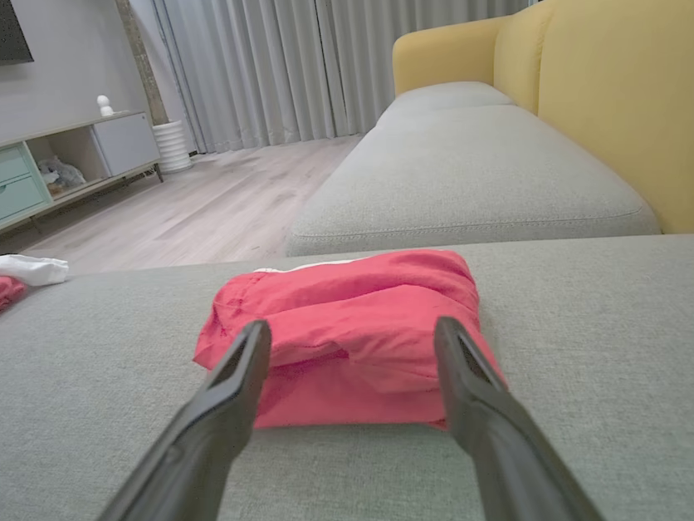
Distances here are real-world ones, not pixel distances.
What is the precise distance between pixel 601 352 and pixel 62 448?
1.076 feet

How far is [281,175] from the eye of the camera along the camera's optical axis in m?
2.588

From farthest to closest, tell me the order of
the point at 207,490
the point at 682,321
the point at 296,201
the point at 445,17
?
the point at 445,17, the point at 296,201, the point at 682,321, the point at 207,490

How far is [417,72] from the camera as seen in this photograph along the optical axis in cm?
265.3

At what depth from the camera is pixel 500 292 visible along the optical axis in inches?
12.40

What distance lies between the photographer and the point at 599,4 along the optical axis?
0.878 m

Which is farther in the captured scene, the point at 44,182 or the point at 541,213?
the point at 44,182

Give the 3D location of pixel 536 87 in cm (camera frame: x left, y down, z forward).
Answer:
(-64.4, -58.5, 143.7)

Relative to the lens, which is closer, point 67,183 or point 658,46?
point 658,46

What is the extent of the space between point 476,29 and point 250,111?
2036 mm

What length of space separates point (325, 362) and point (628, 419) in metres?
0.153

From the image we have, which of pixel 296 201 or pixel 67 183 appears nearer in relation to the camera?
pixel 296 201

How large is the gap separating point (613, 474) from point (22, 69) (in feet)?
10.574

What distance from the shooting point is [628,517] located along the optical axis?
154mm

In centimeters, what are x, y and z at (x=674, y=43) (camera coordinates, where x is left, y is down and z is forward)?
(-44.8, -29.7, 56.9)

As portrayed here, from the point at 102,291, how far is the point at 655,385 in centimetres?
50.0

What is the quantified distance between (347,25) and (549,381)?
11.956 ft

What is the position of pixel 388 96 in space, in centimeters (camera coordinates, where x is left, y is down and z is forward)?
(-33.5, -133.4, 348.5)

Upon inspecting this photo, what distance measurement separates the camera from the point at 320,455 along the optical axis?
200 mm

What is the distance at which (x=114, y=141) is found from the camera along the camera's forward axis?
258.2cm

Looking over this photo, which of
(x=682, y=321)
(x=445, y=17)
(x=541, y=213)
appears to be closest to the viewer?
(x=682, y=321)

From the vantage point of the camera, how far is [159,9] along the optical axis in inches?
139.29

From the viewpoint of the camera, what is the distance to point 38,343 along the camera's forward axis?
0.352 meters
